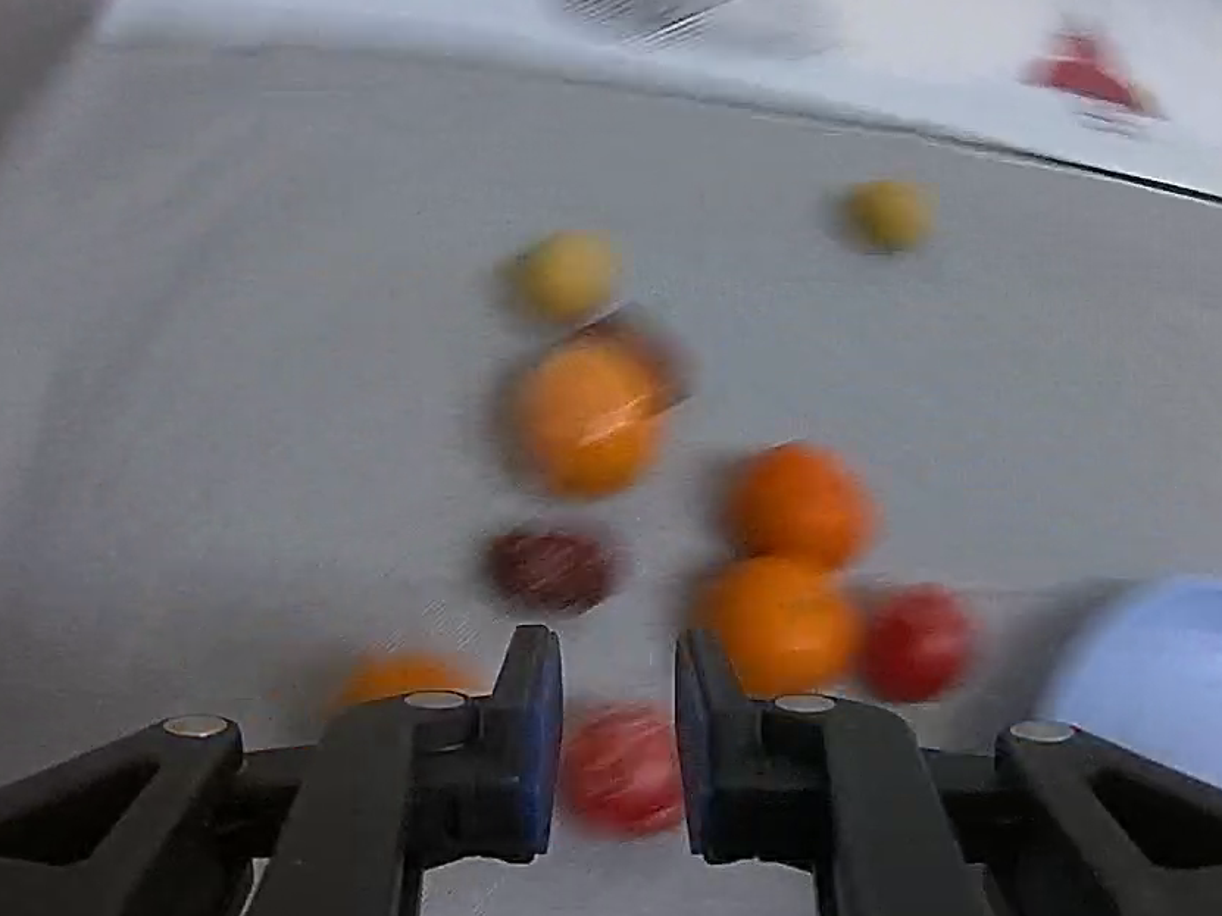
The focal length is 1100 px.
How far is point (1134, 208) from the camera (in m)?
0.459
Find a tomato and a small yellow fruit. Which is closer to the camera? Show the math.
Tomato: pixel (922, 643), depth ≈ 27.8 cm
Small yellow fruit: pixel (563, 278), depth ≈ 31.5 cm
Comparison: 27.8 < 31.5
Answer: tomato
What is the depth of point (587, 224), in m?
0.353
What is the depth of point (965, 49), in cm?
48.4
